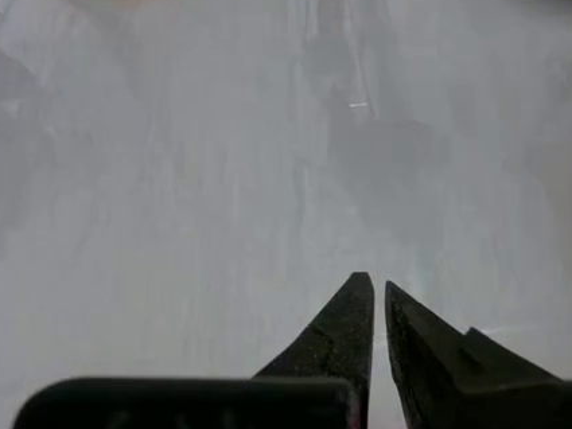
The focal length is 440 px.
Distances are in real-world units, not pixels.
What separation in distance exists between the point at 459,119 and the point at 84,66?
0.965 feet

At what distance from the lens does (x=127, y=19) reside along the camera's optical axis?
0.39 metres

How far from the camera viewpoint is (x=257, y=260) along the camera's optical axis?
0.872 ft

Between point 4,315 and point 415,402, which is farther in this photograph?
point 4,315

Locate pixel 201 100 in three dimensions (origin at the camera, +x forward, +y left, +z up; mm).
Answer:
(334, 62, 85)

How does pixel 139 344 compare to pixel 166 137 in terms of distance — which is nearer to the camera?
pixel 139 344

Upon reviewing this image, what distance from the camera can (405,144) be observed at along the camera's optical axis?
11.53 inches

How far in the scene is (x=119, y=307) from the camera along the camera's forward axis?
263 mm

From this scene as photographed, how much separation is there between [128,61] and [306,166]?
0.586ft

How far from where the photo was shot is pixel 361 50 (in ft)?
1.12

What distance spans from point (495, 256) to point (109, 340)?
22.6 cm

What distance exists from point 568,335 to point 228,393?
0.811ft

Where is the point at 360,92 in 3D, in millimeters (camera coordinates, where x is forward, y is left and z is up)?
(320, -55, 90)

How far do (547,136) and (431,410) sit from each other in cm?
28.0

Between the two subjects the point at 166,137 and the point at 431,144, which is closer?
the point at 431,144

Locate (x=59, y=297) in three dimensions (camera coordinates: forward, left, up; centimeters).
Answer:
(27.1, 13.2, -4.9)

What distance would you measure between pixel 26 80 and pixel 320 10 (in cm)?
24.3

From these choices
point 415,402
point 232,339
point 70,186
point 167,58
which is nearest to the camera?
point 415,402

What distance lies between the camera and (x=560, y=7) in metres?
0.34

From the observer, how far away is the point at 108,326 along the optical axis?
0.847 ft

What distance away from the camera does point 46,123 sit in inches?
13.39

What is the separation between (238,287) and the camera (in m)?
0.26

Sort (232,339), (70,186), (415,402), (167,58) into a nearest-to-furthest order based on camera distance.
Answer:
(415,402), (232,339), (70,186), (167,58)
